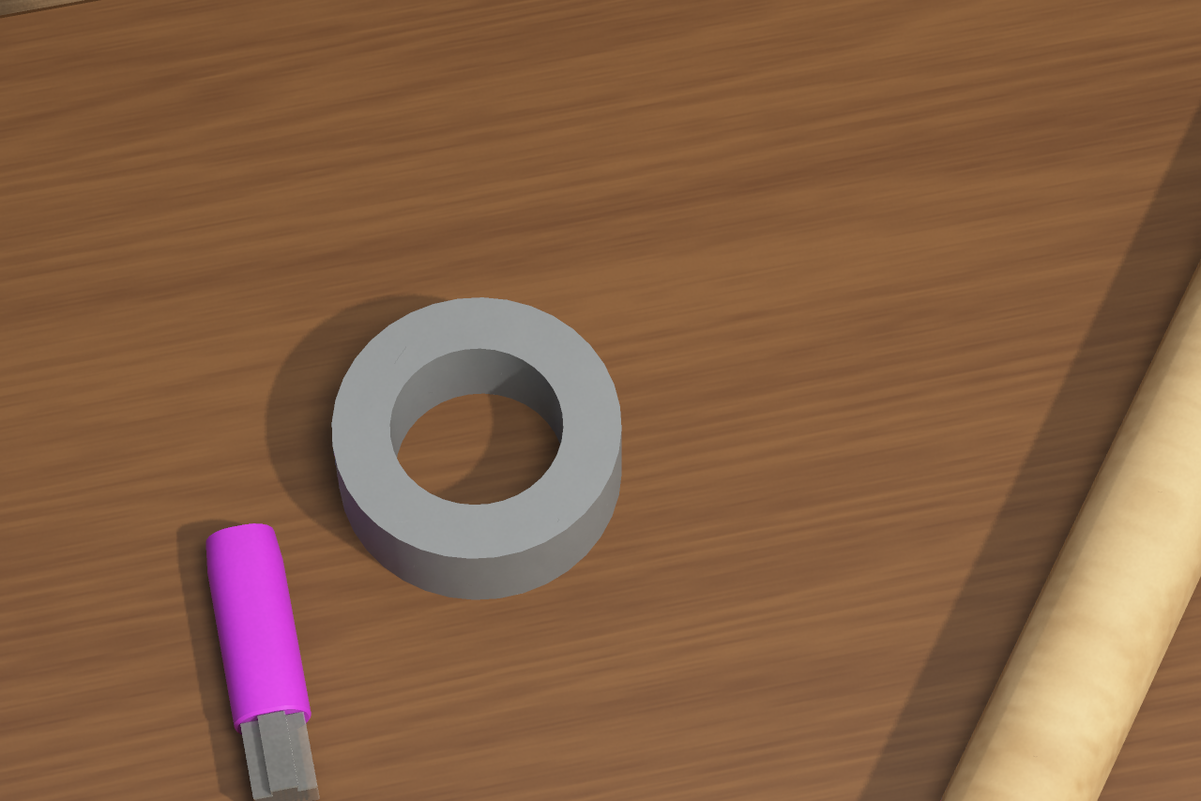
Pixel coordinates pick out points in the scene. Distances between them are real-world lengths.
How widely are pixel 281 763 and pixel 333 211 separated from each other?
0.393 feet

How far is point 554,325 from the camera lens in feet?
2.36

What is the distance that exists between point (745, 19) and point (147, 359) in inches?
5.45

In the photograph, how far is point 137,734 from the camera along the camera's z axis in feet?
2.31

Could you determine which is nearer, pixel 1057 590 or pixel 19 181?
pixel 1057 590

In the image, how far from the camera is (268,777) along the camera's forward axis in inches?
27.07

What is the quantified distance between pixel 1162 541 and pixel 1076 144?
0.10m

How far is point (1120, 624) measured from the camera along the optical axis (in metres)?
0.69

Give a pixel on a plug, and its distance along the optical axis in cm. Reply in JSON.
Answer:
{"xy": [262, 660], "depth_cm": 69.7}

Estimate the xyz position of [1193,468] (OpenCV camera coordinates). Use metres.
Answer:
(0.108, 0.012, 0.699)

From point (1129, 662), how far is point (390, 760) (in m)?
0.14

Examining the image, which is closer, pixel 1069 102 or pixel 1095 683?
pixel 1095 683

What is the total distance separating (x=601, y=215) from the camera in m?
0.75

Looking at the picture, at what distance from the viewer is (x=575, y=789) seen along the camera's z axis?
69.9cm

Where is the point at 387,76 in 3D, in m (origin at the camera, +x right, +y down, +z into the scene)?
(-0.042, -0.064, 0.765)

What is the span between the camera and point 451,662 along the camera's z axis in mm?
710

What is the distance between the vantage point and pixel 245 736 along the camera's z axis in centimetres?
69.3
